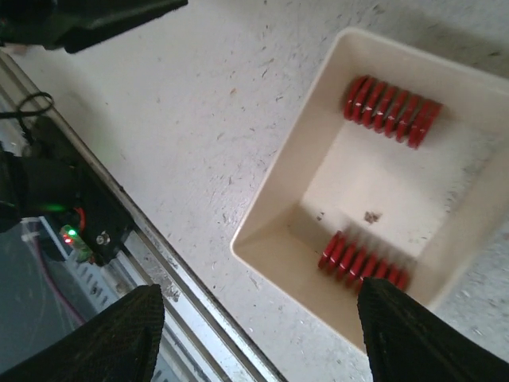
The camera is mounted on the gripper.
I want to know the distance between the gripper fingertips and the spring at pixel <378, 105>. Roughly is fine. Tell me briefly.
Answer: Around 15cm, I'd say.
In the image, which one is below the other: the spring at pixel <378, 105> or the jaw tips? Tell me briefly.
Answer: In the image, the jaw tips are below the spring at pixel <378, 105>.
